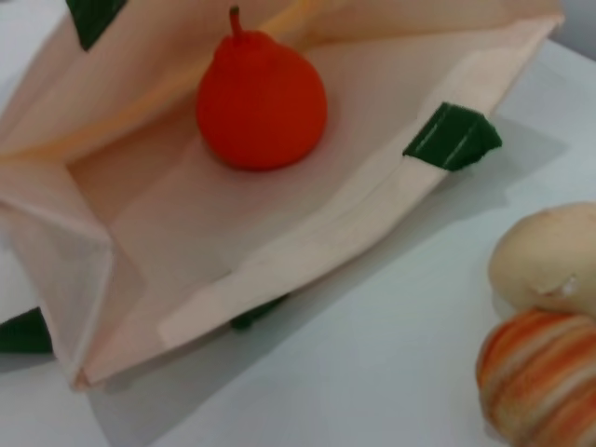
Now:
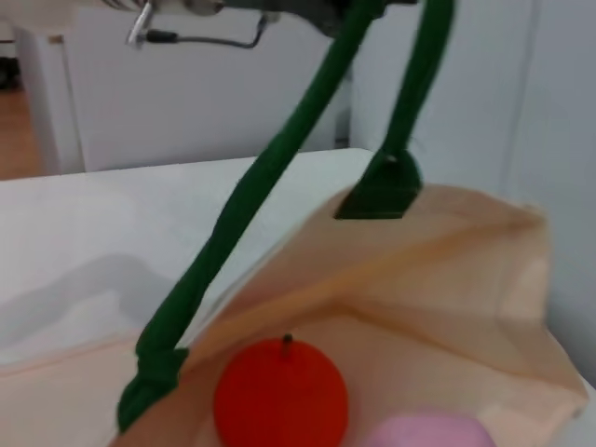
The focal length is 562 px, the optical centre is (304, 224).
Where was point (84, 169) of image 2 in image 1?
out of view
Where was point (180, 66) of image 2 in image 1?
out of view
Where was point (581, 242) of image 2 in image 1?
out of view
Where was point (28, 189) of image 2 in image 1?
out of view
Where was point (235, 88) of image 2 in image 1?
out of view
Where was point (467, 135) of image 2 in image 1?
out of view
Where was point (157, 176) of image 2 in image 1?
out of view
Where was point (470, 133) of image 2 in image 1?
out of view
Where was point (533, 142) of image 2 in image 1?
out of view
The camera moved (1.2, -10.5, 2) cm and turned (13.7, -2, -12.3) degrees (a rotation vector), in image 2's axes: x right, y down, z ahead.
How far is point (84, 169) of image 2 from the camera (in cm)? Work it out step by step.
In image 1: out of view, so can't triangulate
Estimated depth ≈ 77.8 cm
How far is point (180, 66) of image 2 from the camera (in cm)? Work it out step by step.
In image 1: out of view, so can't triangulate
Estimated depth ≈ 75.7 cm
